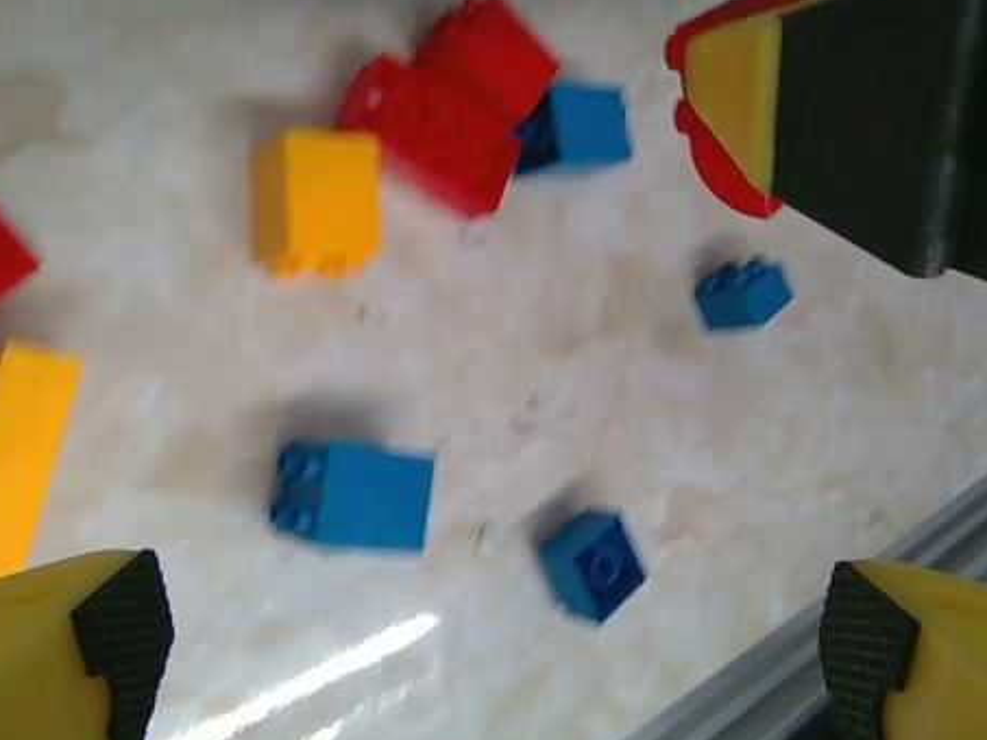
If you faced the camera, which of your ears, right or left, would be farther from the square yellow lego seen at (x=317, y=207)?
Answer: Left
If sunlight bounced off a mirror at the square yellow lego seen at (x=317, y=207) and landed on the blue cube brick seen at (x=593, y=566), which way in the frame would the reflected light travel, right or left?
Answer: Right
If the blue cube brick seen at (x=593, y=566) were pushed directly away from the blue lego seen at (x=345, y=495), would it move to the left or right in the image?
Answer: Right
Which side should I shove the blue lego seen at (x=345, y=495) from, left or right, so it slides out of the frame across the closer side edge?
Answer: Right
